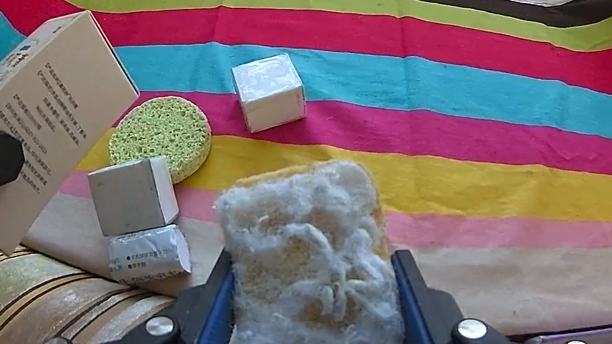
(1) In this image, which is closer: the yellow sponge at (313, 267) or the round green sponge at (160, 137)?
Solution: the yellow sponge
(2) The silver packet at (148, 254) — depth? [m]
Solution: about 0.185 m
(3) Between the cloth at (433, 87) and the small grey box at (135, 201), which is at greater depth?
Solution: the cloth
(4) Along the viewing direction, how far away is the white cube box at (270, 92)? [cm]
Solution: about 24.3 cm
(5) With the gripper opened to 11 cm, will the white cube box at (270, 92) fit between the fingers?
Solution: yes
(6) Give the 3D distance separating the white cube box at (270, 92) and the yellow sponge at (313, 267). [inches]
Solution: about 6.6 in
